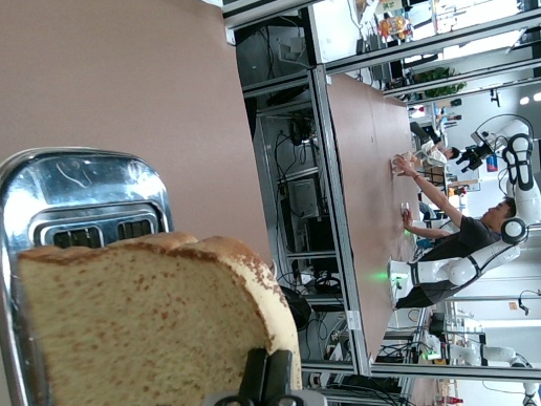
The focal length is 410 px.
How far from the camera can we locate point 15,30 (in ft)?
1.50

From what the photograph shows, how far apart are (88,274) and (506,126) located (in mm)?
2127

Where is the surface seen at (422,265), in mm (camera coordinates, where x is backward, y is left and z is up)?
(-2033, -782, -324)

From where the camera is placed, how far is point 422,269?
2026mm

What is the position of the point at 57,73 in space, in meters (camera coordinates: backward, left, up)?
(-0.491, 0.247, 0.149)

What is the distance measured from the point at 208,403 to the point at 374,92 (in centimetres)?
225.0

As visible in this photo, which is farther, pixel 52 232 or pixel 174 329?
pixel 52 232

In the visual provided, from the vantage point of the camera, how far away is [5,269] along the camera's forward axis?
237 millimetres

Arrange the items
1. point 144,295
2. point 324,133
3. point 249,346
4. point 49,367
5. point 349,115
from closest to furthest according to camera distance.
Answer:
point 249,346, point 144,295, point 49,367, point 324,133, point 349,115

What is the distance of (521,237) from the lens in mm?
1778

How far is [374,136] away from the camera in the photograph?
2.06m

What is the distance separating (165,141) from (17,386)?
0.46 meters

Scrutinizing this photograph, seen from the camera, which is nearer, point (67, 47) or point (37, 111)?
point (37, 111)

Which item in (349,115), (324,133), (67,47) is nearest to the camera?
(67,47)

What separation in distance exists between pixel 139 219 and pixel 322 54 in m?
1.29

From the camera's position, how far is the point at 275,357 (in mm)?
147

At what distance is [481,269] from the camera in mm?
1875

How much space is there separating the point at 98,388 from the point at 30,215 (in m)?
0.12

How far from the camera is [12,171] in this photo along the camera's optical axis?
0.25 metres

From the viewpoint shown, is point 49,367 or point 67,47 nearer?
point 49,367

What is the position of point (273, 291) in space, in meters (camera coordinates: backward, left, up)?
(-0.156, -0.001, -0.034)

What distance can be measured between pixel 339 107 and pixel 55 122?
3.997 ft

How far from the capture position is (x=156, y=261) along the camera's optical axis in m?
0.17
